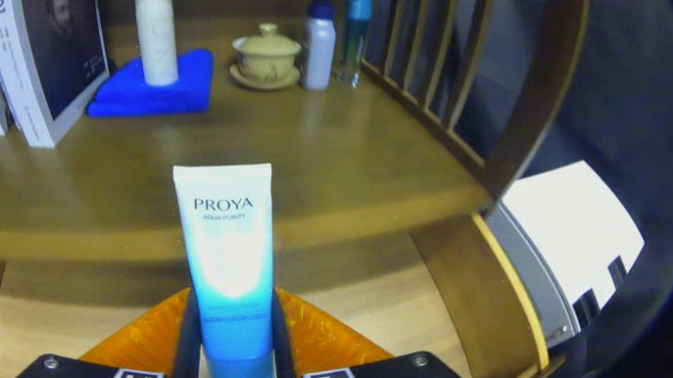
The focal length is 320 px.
What's the range from the camera to the surface at (296, 204)? Reply in plain English.
Close to 0.239 m.
Which one's further back, the tube at (226, 261) or the lidded cup at (266, 56)? Reply in plain English.
The lidded cup is more distant.
Which is closer to the camera if you compare the pump bottle at (155, 23) and the surface at (137, 77)? Reply in plain English.
The pump bottle at (155, 23) is closer.
If you stretched a string from the tube at (226, 261) straight to the blue cloth at (186, 91), how long would it be? Reply in plain English.
Straight line: 0.270 m.
Which one's further back, the surface at (285, 223) or the blue cloth at (186, 91)? Reply in plain English.
The blue cloth at (186, 91) is further away.
How far do you reckon the lidded cup at (266, 56) is from the bench at (363, 165)? Reply in plain English.
Roughly 0.174 m in a straight line.
Guess how far the bench at (363, 165) is from the lens. Reply in plain English.
The depth is 0.292 m.
